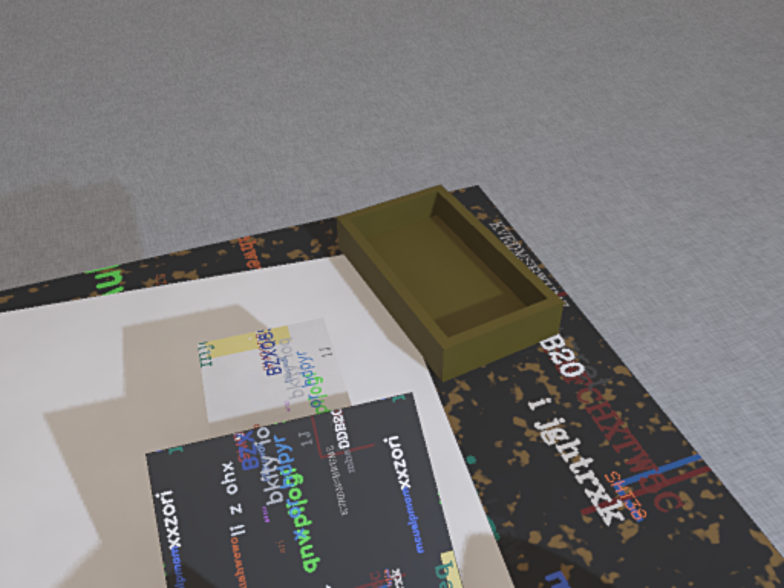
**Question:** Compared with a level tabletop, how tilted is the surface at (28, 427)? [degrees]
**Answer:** 0°.

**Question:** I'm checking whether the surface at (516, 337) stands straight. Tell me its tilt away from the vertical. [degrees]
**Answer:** 0°.

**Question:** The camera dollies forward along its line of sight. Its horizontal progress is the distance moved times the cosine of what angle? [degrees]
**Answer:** 41°.

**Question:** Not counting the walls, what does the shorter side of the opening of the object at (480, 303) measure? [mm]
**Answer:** 71 millimetres.

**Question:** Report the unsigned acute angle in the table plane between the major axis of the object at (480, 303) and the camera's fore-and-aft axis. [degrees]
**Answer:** 27°.

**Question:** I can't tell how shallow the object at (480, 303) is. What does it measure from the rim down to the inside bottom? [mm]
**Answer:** 21 millimetres.

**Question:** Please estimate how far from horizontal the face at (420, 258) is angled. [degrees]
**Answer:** 0°.

